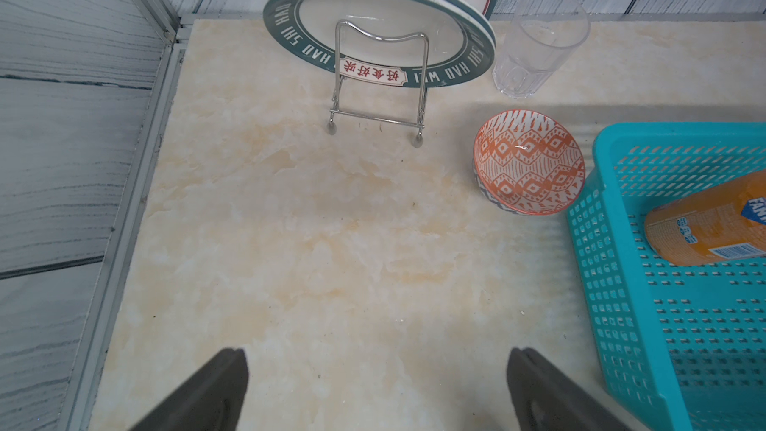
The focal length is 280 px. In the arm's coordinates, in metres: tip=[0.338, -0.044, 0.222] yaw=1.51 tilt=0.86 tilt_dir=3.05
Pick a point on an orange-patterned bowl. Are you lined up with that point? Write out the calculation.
Orange-patterned bowl: at (530, 163)
Going straight down, the gripper lands at: (363, 332)
Gap right in the image ~ 0.199 m
Gap up in the image ~ 0.171 m
Image right, in the arm's axes = (cos(yaw), sin(yaw)) = (cos(1.51), sin(1.51)) = (0.061, 0.998)
Image up, in the arm's axes = (-sin(yaw), cos(yaw)) = (-0.998, 0.061)
Move = gap right * image right + gap up * image up = 0.199 * (0.061, 0.998) + 0.171 * (-0.998, 0.061) = (-0.159, 0.209) m
Goal = tip + move = (0.338, -0.044) + (-0.159, 0.209) = (0.179, 0.165) m
Distance to move = sqrt((-0.159)**2 + 0.209**2) = 0.263 m
Lined up (within 0.02 m)? 0.263 >= 0.02, so no
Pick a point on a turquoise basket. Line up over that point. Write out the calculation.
Turquoise basket: at (677, 320)
Going straight down, the gripper lands at: (363, 332)
Gap right in the image ~ 0.331 m
Gap up in the image ~ 0.008 m
Image right, in the arm's axes = (cos(yaw), sin(yaw)) = (cos(1.51), sin(1.51)) = (0.061, 0.998)
Image up, in the arm's axes = (-sin(yaw), cos(yaw)) = (-0.998, 0.061)
Move = gap right * image right + gap up * image up = 0.331 * (0.061, 0.998) + 0.008 * (-0.998, 0.061) = (0.012, 0.331) m
Goal = tip + move = (0.338, -0.044) + (0.012, 0.331) = (0.350, 0.287) m
Distance to move = sqrt(0.012**2 + 0.331**2) = 0.331 m
Already lined up (within 0.02 m)? 0.331 >= 0.02, so no
